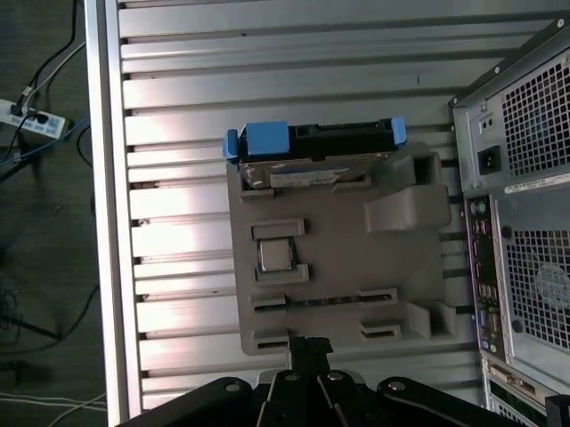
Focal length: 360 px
the point at column 130, row 406 depth (centimetres) = 36
the point at column 380, row 58 depth (centimetres) = 38
the point at column 533, row 112 depth (centimetres) = 28
the point at column 385, row 55 depth (centimetres) = 39
